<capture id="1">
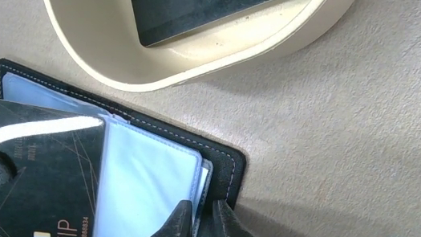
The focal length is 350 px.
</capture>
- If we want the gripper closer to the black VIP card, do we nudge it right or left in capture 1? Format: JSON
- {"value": "left"}
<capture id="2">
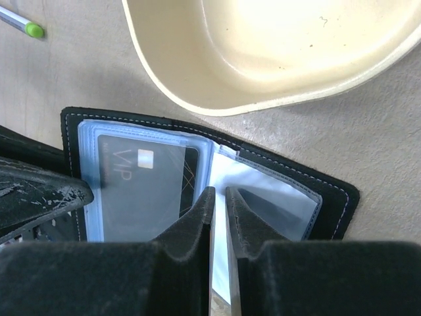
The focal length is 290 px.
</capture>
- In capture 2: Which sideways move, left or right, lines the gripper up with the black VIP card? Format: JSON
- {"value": "left"}
